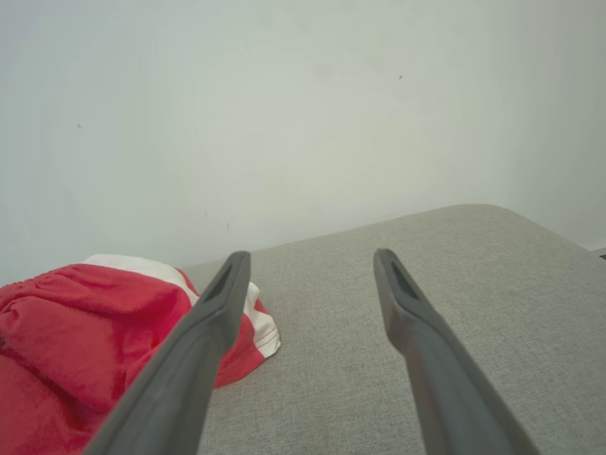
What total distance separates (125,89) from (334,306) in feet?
1.695

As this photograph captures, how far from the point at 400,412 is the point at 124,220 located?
61.9 centimetres

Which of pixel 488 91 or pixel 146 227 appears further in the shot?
pixel 146 227

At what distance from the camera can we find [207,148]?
0.589 meters

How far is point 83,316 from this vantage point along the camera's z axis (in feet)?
0.833

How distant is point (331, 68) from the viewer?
54.8 cm

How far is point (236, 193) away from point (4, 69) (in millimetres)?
423

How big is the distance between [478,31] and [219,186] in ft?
1.762

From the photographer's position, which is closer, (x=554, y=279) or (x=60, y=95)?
(x=554, y=279)

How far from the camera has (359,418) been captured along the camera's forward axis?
0.665 ft

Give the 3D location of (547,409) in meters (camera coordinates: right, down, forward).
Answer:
(0.159, 0.118, 0.177)

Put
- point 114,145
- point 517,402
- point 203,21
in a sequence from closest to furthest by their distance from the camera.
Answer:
point 517,402 → point 203,21 → point 114,145

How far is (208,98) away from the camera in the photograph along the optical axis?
56.0 cm

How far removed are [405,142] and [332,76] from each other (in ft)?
0.587

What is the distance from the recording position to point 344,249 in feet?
1.393

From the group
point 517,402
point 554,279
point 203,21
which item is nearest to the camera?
point 517,402

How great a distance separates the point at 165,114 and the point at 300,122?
0.235 m

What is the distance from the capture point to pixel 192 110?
567 millimetres

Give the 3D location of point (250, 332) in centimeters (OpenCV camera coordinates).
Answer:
(-4.4, 8.7, 25.5)

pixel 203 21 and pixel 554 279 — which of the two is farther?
pixel 203 21

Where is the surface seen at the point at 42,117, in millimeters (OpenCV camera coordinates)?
(-451, -191, 565)

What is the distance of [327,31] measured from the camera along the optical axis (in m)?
0.529

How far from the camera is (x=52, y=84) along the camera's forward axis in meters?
0.547
